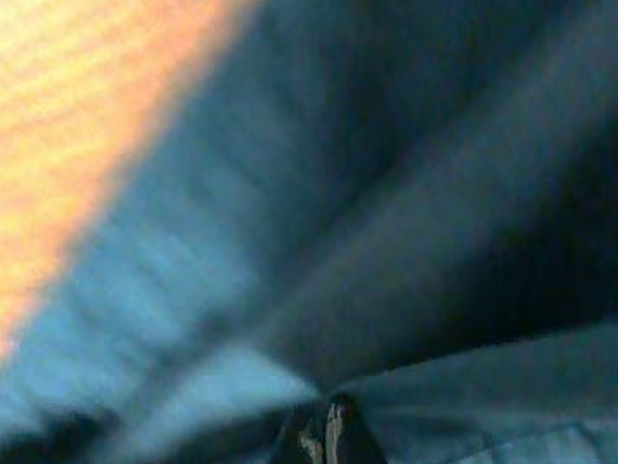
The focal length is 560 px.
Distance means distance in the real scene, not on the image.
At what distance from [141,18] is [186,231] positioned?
0.174 feet

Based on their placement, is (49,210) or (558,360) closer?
(558,360)

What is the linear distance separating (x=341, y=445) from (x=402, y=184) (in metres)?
0.06

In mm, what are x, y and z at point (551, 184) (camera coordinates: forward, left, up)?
(106, -46, 9)

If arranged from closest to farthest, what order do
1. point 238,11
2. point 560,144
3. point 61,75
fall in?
1. point 560,144
2. point 238,11
3. point 61,75

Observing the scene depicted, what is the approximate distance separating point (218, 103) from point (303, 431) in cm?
8.2

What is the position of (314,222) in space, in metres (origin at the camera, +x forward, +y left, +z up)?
(0.133, -0.001, 0.002)

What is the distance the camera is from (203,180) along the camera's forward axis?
0.459ft

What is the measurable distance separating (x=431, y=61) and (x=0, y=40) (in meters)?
0.12

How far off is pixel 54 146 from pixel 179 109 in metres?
0.04

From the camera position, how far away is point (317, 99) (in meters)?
0.12

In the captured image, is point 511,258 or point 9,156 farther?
point 9,156

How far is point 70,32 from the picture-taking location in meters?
0.15

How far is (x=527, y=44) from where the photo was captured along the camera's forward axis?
10.2cm

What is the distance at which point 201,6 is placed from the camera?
0.13 m

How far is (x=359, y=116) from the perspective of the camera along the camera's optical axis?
0.12m

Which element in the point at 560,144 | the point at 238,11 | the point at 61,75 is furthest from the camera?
the point at 61,75

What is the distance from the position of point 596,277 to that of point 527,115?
3.4 centimetres

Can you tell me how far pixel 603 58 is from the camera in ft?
0.32

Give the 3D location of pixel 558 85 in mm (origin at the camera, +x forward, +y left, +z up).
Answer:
(101, -45, 27)

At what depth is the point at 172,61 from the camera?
0.447 feet

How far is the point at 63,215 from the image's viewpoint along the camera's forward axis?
0.518 feet

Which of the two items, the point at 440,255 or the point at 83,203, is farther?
the point at 83,203
